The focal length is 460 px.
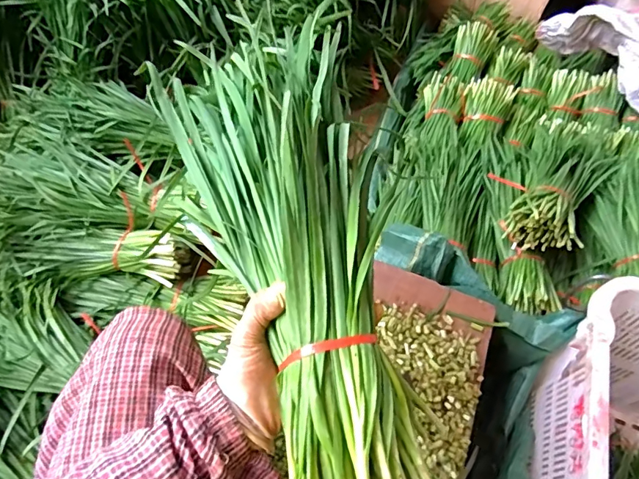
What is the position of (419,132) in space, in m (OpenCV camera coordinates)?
(0.241, -0.253, 1.151)

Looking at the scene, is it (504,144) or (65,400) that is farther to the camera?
(504,144)

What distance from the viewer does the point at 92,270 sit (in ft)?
2.932

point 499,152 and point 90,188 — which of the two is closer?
point 90,188

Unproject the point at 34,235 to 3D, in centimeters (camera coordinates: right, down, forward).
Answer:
(-55.2, -0.3, 87.0)

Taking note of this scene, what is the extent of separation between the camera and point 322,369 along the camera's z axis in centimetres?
32.4

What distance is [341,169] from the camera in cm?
41.6

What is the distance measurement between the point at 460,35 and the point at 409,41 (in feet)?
0.618

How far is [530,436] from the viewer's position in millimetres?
747

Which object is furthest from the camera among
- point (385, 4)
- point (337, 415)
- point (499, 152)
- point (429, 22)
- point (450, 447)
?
point (429, 22)

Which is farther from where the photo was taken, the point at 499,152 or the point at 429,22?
the point at 429,22

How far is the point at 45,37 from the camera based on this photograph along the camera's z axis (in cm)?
103.6

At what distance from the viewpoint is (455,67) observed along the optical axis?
123.8 cm

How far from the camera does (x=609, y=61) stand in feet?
4.287

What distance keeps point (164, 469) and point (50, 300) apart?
25.37 inches

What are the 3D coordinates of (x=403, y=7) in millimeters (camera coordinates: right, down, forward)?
(232, -639, 1359)

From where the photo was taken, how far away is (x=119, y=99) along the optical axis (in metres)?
1.037

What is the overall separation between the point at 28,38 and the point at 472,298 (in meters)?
1.076

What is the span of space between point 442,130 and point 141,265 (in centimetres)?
72.7

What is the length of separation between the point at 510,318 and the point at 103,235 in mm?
768

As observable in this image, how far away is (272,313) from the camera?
1.165 ft

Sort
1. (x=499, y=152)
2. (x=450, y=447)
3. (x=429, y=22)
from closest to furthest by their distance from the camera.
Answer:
(x=450, y=447)
(x=499, y=152)
(x=429, y=22)

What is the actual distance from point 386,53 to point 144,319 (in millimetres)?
1115
